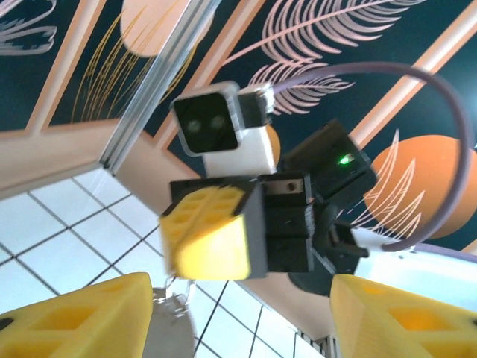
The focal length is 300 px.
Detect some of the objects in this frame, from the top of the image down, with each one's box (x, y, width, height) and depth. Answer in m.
grey object: [100, 0, 121, 175], 0.633 m
grey object: [171, 81, 73, 76], 0.189 m

